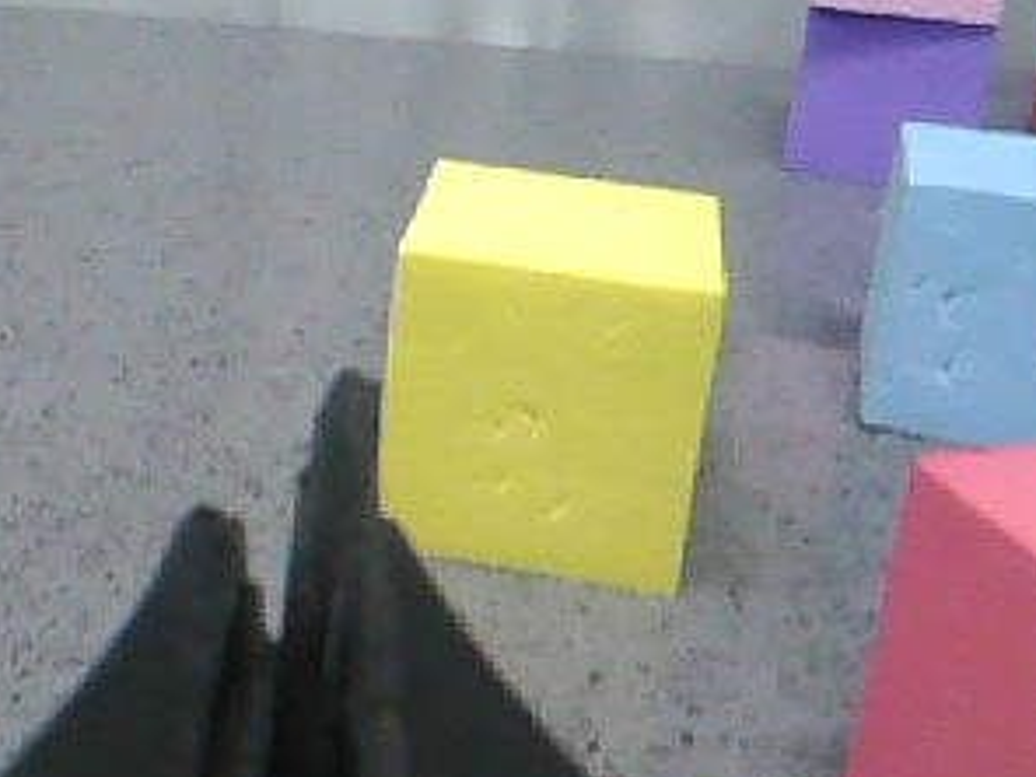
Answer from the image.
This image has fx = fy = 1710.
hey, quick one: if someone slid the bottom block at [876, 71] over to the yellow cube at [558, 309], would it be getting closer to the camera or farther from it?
closer

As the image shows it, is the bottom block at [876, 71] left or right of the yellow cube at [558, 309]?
right

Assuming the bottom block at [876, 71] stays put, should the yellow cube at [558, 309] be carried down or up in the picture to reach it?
up

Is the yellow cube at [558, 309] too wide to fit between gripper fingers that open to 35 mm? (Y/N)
Y

